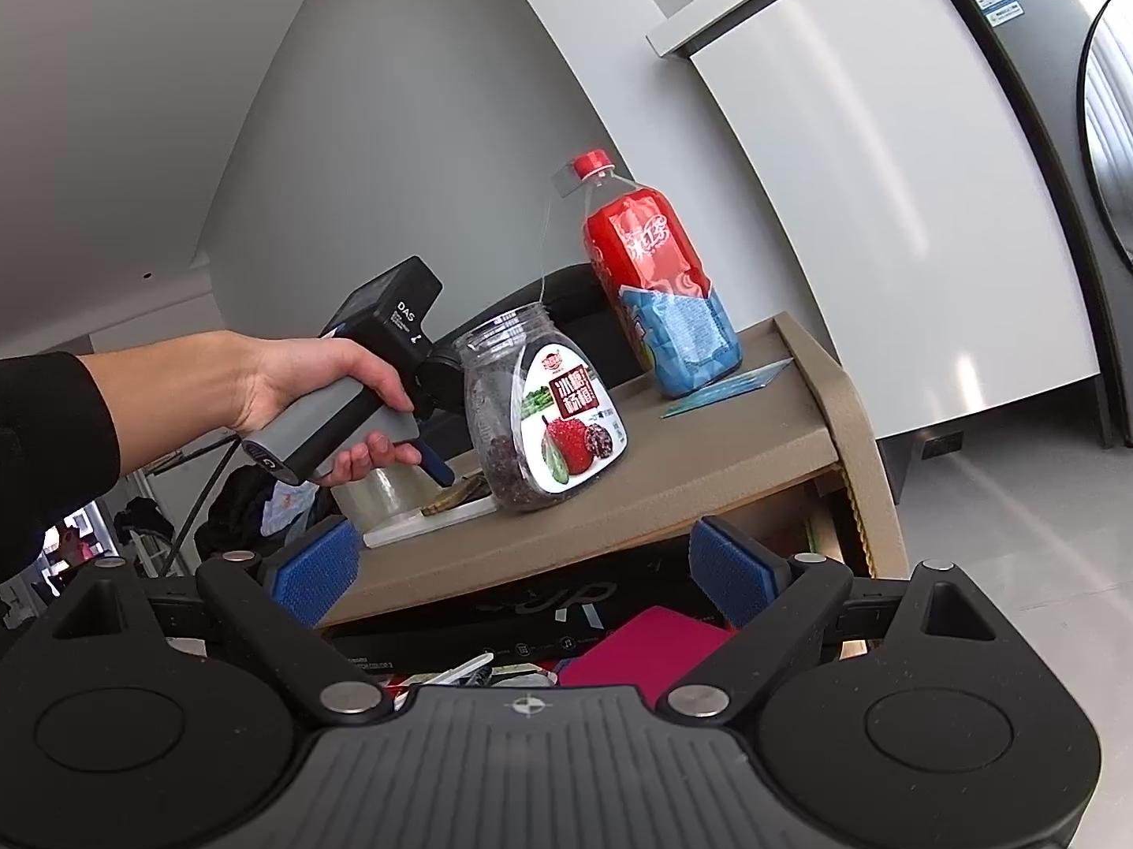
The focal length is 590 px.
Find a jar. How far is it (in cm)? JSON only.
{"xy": [545, 426], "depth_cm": 31.7}
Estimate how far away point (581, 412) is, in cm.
33.1
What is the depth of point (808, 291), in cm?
100.7
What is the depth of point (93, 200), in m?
2.624
